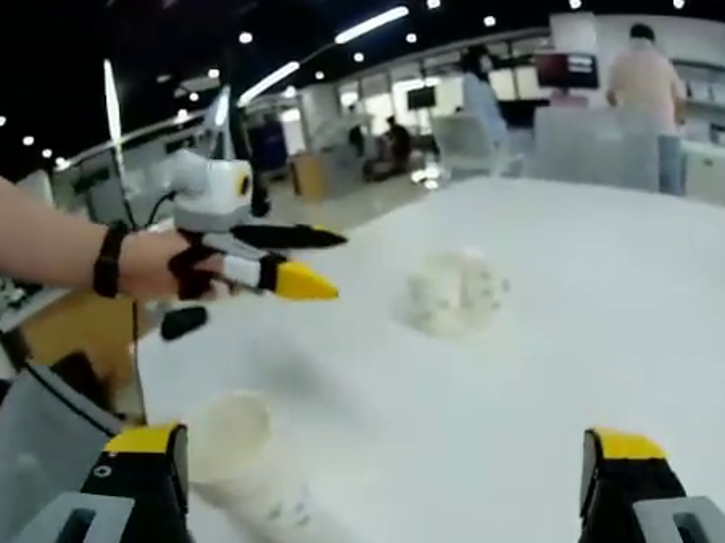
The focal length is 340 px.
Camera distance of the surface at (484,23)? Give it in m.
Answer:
4.114
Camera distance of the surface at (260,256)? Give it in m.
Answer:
0.271
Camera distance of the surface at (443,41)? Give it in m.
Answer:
4.737
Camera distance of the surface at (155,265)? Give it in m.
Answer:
0.265
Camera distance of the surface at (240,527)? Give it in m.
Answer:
0.202
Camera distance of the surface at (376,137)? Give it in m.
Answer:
5.453
